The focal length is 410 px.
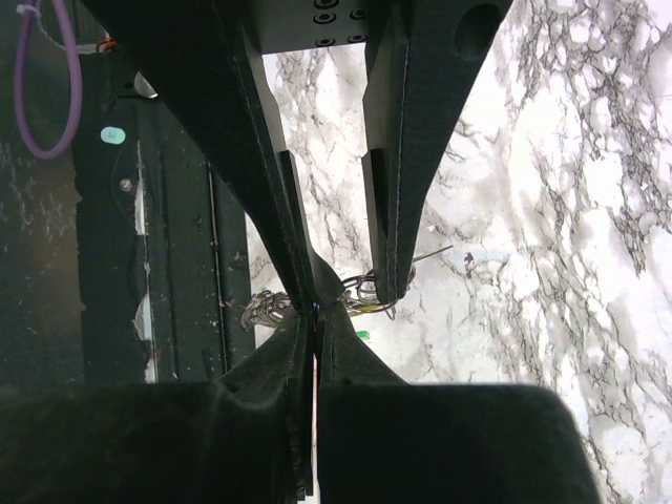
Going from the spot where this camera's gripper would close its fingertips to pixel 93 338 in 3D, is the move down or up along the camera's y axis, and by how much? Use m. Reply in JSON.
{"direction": "down", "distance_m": 0.057}

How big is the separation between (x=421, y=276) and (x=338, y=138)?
0.156 m

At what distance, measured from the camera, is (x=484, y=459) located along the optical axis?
0.029 metres

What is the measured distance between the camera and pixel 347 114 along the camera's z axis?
15.91 inches

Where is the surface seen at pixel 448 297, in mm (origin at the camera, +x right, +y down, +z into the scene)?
(104, 40, 391)

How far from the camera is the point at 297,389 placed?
0.073 metres

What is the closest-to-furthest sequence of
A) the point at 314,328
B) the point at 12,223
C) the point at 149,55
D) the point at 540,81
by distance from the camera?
the point at 149,55 → the point at 314,328 → the point at 12,223 → the point at 540,81

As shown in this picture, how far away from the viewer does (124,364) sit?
37.1 cm

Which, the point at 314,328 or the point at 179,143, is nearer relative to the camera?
the point at 314,328

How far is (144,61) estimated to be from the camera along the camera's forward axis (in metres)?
0.066

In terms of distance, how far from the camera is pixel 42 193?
0.383 metres

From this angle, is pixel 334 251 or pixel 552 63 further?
pixel 552 63

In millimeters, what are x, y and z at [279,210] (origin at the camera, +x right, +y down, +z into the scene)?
(-14, -10, 96)

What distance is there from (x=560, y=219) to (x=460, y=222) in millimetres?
101

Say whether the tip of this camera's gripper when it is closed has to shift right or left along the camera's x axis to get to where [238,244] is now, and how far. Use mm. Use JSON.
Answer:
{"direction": "left", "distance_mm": 90}

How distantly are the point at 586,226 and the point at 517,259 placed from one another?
0.262 feet

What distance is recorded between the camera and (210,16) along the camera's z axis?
6.2 centimetres

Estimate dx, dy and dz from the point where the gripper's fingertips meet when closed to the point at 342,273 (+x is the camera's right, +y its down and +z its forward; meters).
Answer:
(0.009, -0.002, 0.239)

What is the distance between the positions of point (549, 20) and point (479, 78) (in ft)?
0.334

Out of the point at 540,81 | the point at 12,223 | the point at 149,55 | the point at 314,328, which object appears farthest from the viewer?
the point at 540,81

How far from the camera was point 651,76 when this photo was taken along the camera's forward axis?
0.423 metres

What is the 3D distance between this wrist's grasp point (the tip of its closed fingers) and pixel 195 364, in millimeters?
273

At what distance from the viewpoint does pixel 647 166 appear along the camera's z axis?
0.413 m

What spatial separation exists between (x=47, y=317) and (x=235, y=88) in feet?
1.309

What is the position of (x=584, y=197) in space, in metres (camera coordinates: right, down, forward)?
(0.244, -0.057, 0.406)
